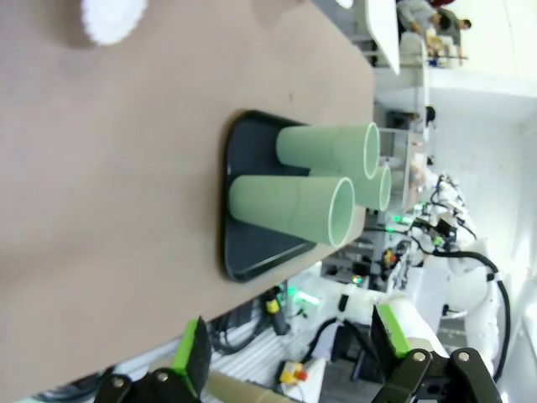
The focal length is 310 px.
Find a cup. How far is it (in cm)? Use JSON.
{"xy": [312, 209], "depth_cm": 35.2}
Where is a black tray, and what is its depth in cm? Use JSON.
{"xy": [254, 249], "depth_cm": 49.7}
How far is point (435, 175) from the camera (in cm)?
206.5
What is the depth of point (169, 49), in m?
0.306
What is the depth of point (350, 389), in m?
3.081
